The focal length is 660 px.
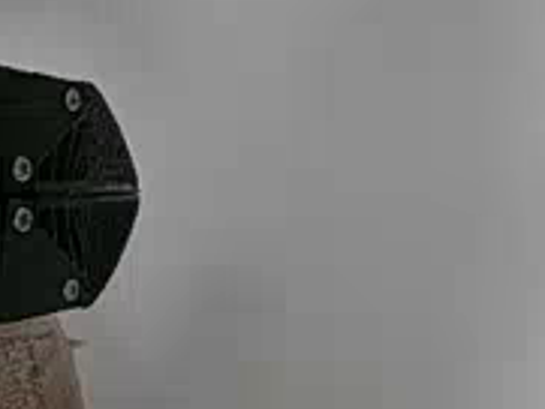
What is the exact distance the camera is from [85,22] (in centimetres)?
35.0

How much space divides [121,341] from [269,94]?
158mm

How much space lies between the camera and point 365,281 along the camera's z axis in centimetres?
28.4

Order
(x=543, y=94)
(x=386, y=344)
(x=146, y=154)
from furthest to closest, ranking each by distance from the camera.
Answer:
(x=543, y=94) > (x=146, y=154) > (x=386, y=344)

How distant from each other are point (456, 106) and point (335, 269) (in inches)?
6.08

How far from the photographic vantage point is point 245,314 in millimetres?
261

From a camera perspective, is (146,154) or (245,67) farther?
(245,67)

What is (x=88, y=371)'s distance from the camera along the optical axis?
23.4 cm

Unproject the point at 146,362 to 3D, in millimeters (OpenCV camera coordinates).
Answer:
(-44, 56, 240)

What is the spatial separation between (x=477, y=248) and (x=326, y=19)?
0.591 feet

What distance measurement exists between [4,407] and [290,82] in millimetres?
214

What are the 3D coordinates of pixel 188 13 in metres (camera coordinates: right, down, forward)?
(-0.046, -0.108, 0.376)

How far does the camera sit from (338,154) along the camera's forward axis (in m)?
0.331

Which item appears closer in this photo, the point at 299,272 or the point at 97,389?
the point at 97,389

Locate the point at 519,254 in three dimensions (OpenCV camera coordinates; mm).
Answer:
(124, 25, 316)

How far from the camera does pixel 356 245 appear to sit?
296mm

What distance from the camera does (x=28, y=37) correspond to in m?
0.332

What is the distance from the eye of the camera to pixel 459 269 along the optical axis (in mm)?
301

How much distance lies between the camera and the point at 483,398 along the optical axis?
0.259 m

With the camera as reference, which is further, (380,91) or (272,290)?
(380,91)

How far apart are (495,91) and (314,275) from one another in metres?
0.202

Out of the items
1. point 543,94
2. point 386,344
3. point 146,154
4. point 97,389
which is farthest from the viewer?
point 543,94

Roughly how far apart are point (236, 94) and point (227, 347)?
14.3cm
